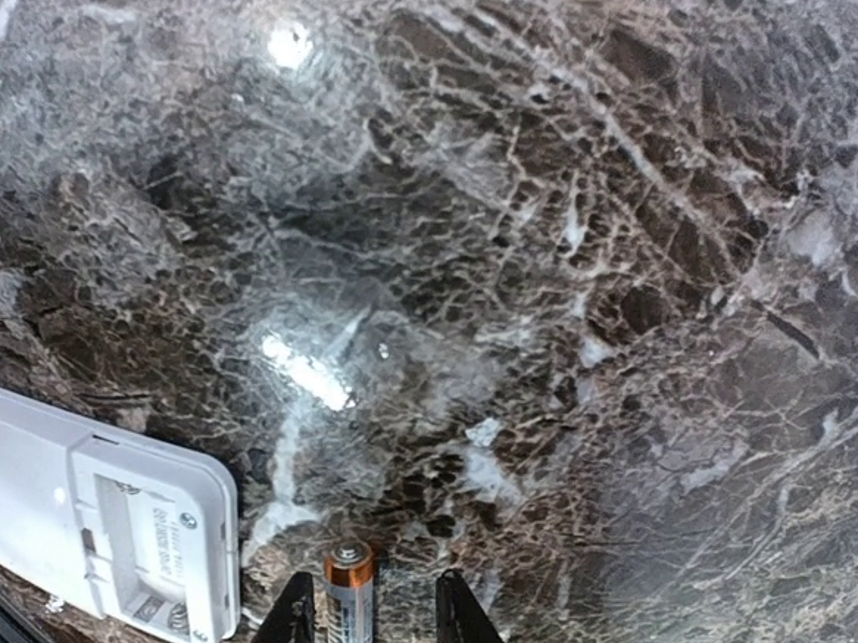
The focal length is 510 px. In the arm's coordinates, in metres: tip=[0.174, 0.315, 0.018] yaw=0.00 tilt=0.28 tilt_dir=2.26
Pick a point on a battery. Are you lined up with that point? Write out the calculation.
Battery: pixel (349, 562)
Where the gripper would land: (377, 585)
Gap right in the picture ≈ -0.005 m
Gap up in the picture ≈ 0.006 m
Picture right, in the arm's axes = (cos(yaw), sin(yaw)) = (cos(0.00), sin(0.00)) = (1.000, 0.000)
Picture up, in the arm's axes = (-sin(yaw), cos(yaw)) = (0.000, 1.000)
Move = gap right × picture right + gap up × picture up = -0.005 × (1.000, 0.000) + 0.006 × (0.000, 1.000) = (-0.005, 0.006) m
Goal = tip + move = (0.174, 0.315) + (-0.005, 0.006) = (0.169, 0.321) m
Length of the move = √((-0.005)² + 0.006²) = 0.008 m
Lined up (within 0.02 m)? 0.008 < 0.02, so yes
